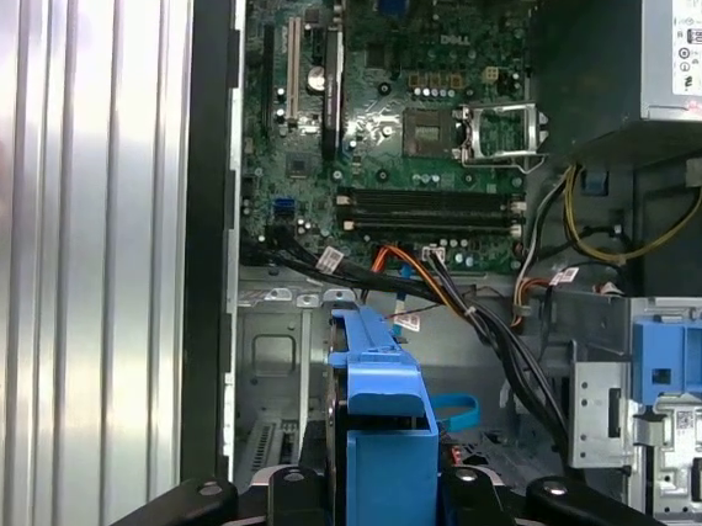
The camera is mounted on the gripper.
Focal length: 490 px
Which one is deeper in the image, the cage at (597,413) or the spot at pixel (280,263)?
spot at pixel (280,263)
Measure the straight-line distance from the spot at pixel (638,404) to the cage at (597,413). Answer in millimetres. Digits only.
25
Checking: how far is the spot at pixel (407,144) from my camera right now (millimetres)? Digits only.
417
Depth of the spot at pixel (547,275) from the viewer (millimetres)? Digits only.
435
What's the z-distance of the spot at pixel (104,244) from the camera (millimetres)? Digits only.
416
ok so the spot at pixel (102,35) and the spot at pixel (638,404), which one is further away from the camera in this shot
spot at pixel (102,35)
